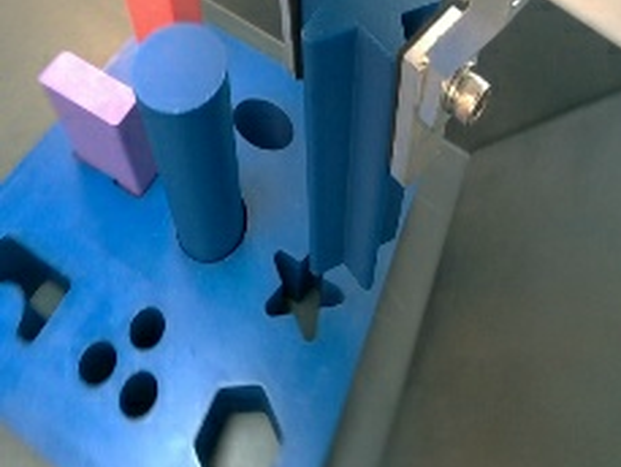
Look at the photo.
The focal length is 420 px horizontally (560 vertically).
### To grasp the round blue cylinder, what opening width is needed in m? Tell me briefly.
0.034 m wide.

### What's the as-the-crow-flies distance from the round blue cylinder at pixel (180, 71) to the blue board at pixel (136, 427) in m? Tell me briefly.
About 0.135 m.

